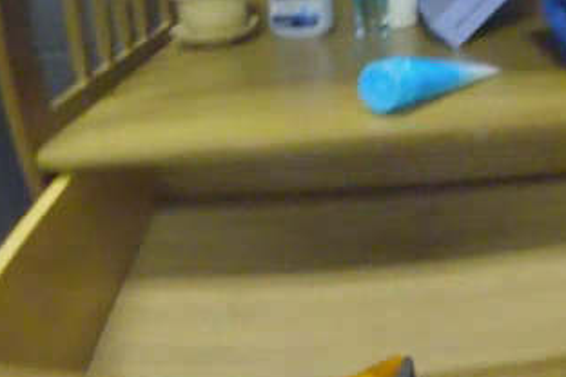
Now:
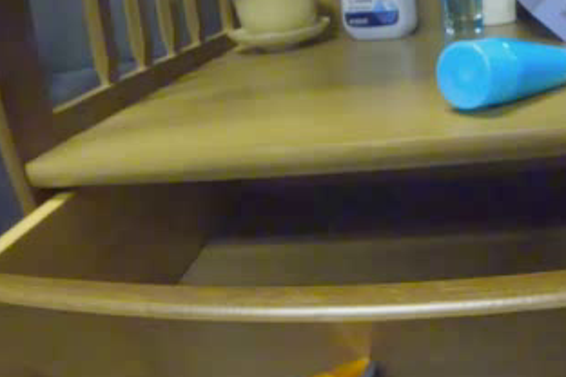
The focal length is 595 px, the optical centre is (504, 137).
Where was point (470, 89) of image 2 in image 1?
[383, 97]
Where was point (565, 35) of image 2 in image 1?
[455, 43]
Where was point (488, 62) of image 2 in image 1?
[397, 79]
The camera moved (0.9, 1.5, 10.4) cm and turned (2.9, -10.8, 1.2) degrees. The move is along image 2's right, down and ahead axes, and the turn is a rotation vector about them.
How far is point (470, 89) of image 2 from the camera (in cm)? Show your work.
Same point in image 1: (383, 97)
Lens distortion: too large to triangulate
Depth ≈ 25.7 cm
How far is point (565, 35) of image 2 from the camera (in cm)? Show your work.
Same point in image 1: (455, 43)
Lens distortion: too large to triangulate
Depth ≈ 41.8 cm
